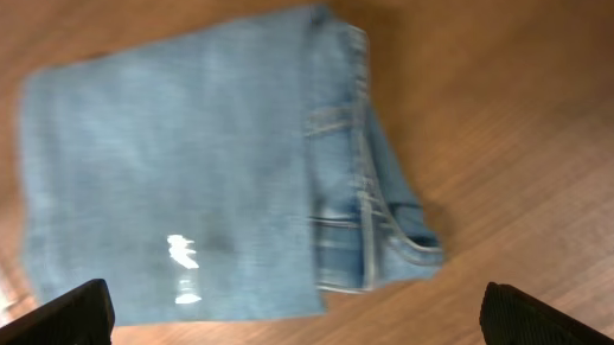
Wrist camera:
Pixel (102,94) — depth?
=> Approx. 23.8 cm
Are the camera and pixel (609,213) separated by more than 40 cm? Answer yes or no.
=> No
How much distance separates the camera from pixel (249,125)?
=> Approx. 22.5 cm
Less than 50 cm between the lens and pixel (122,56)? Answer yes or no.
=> Yes
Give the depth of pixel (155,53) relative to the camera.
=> Approx. 23.2 cm
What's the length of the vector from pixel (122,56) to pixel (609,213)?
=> Approx. 30.5 cm
